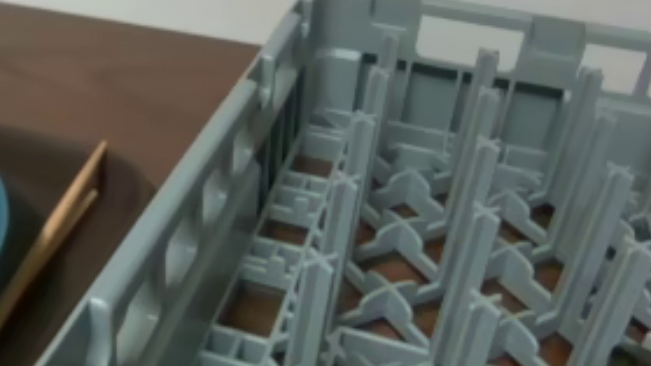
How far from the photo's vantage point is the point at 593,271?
0.351 metres

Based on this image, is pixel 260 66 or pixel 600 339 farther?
pixel 260 66

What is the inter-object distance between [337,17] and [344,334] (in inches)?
8.58

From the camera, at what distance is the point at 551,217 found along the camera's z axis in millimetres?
449

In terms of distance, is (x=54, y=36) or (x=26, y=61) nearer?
(x=26, y=61)

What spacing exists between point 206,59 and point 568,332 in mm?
347

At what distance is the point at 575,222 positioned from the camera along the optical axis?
40.4 centimetres

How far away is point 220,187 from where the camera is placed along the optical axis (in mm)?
314

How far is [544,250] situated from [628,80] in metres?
0.147

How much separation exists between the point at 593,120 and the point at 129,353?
0.278m

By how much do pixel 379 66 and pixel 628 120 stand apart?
0.465 ft

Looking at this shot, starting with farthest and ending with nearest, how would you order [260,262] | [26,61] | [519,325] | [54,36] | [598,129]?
[54,36] → [26,61] → [598,129] → [260,262] → [519,325]

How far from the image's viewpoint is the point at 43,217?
38.6 centimetres

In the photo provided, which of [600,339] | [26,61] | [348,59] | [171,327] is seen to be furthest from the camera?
[26,61]

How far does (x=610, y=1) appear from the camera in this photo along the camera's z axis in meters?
0.575

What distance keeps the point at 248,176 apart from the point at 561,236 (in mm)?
168

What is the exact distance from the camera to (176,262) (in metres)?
0.266

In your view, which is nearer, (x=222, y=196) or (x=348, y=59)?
(x=222, y=196)

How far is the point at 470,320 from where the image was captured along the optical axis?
9.81 inches

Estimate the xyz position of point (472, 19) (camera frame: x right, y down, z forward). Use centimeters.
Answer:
(8.7, -10.0, 47.4)

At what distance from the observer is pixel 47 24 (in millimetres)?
612

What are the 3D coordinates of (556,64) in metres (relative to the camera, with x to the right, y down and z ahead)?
(0.136, -0.072, 0.475)

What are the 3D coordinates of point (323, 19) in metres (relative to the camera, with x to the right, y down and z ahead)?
(-0.003, -0.101, 0.466)
